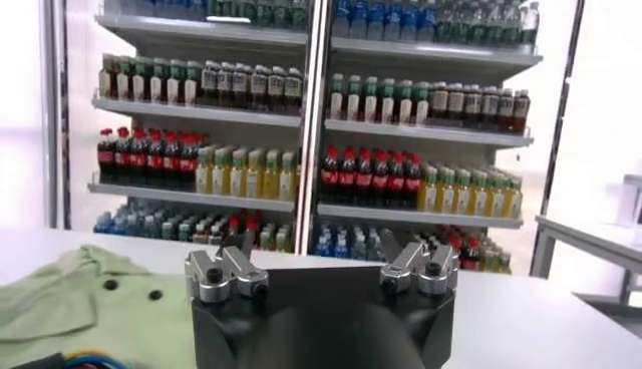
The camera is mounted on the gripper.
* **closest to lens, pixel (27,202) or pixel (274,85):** Pixel (274,85)
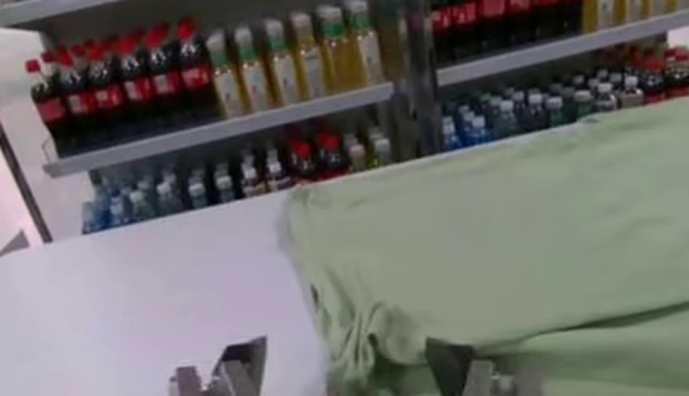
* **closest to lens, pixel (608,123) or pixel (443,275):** Pixel (443,275)
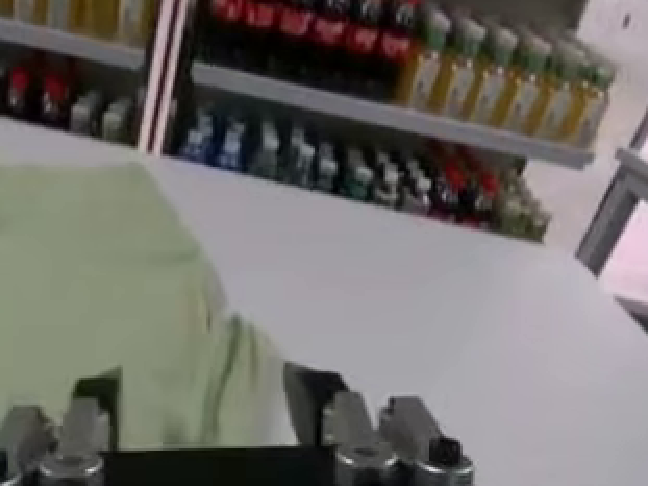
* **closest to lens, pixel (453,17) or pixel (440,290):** Pixel (440,290)
